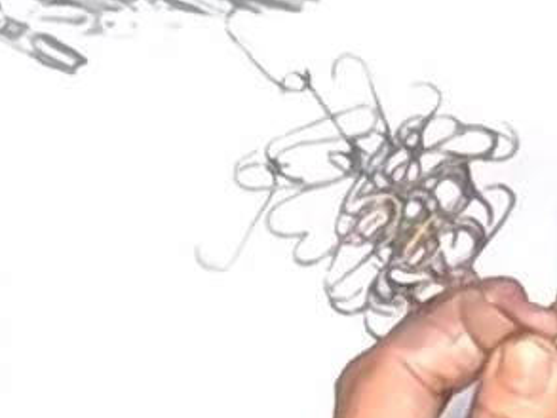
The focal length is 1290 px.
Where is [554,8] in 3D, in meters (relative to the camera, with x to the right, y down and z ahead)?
(0.103, -0.075, 0.479)

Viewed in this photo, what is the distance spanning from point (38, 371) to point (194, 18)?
5.59 inches

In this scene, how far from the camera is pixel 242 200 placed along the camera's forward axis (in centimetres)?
44.9

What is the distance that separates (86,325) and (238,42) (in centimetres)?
11.8

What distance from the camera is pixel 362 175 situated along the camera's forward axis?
45.1 cm

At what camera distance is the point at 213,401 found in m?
0.422

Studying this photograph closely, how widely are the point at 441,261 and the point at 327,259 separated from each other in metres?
0.039

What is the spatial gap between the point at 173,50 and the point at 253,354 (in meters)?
0.119

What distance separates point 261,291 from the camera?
43.6 cm

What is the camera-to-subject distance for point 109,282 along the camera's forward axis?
0.439 metres

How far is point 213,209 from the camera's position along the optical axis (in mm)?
447

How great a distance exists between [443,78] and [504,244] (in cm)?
6.8

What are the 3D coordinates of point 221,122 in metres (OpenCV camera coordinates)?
(-0.020, -0.031, 0.461)

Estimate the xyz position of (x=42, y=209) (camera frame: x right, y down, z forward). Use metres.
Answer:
(-0.082, 0.000, 0.448)

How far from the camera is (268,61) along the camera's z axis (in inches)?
18.46

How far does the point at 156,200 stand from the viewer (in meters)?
0.449

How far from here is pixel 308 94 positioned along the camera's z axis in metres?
0.464
